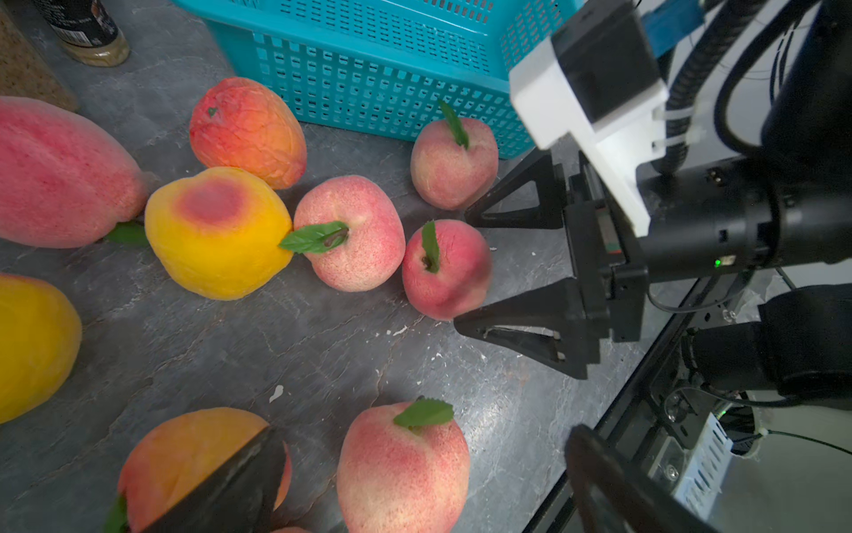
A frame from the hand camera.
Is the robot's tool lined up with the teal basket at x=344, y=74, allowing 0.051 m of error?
no
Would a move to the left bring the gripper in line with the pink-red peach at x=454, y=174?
no
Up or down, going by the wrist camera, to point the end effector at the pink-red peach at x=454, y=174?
up
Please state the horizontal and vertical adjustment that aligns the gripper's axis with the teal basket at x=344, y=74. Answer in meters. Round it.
0.06 m left; 0.11 m up
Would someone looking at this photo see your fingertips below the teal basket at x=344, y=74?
yes
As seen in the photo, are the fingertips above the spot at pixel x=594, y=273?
no
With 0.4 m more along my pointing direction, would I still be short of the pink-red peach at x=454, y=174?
no
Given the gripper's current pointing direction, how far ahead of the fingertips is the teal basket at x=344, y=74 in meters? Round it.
0.20 m
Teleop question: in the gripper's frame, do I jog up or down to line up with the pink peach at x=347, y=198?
up
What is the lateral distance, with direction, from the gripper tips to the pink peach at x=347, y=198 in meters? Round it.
0.05 m left
